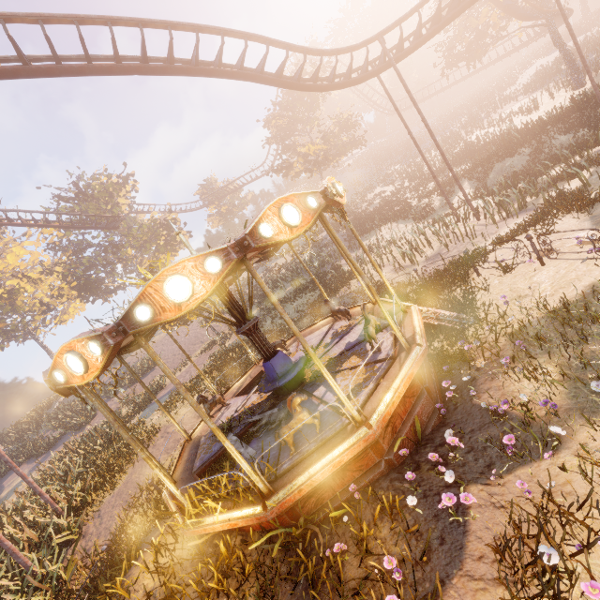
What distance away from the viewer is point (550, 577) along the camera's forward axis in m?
2.91

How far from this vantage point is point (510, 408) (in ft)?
18.6

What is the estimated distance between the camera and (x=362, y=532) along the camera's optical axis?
4.30m

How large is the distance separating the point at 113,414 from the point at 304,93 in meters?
33.7

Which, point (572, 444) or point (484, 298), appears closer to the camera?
point (572, 444)

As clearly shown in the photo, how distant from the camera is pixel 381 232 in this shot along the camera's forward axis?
24562 mm

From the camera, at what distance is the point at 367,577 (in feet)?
12.5

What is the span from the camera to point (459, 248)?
13.5 metres

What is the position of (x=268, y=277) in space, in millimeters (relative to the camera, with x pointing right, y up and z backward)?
(-3283, 2303, -31359)

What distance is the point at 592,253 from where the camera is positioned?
7535 mm

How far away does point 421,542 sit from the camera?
407 centimetres

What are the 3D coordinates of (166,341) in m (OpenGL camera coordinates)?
(-15.25, -4.76, -34.25)

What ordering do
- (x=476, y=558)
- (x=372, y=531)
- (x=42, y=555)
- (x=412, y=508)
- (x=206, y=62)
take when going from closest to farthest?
(x=476, y=558)
(x=372, y=531)
(x=412, y=508)
(x=42, y=555)
(x=206, y=62)

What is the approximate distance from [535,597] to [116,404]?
91.1 ft

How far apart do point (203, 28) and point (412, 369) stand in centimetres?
1341

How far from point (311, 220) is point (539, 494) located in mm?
5074

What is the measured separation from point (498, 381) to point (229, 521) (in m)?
5.90

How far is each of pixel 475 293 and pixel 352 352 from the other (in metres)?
4.72

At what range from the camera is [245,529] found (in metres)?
5.69

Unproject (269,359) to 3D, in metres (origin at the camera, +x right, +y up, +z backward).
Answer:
(-0.84, -1.65, -8.30)

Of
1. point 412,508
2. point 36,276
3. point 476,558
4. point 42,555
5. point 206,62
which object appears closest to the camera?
point 476,558

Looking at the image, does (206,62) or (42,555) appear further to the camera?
(206,62)

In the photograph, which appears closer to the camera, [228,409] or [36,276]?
[228,409]
